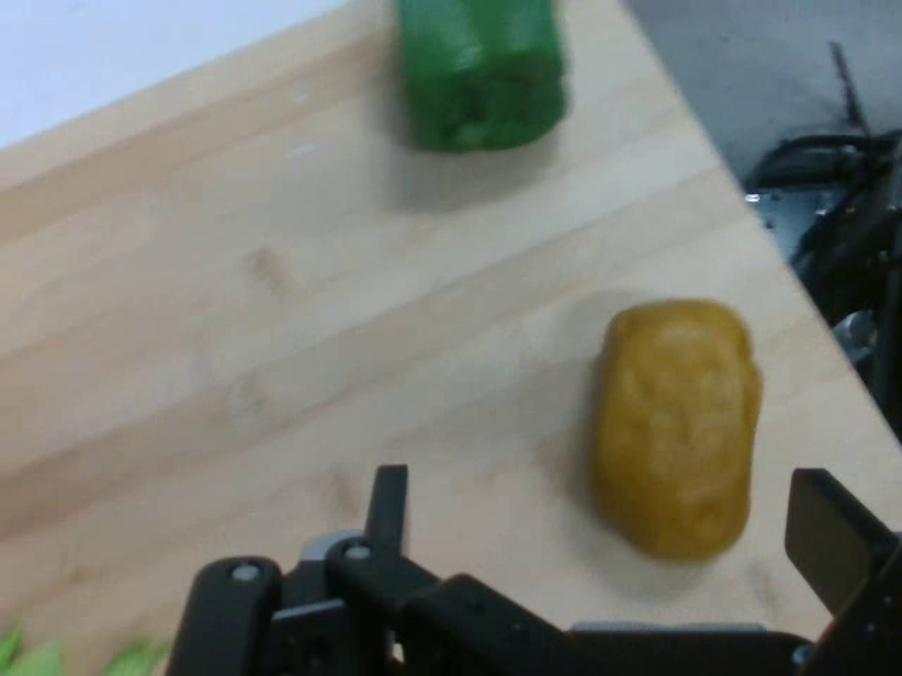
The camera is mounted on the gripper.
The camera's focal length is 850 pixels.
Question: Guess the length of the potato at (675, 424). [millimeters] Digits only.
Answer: 90

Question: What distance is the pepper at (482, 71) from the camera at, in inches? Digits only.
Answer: 12.0

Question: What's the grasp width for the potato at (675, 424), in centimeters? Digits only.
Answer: 5.3

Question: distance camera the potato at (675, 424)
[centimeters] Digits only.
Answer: 28.1

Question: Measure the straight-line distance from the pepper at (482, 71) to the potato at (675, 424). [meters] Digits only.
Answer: 0.140

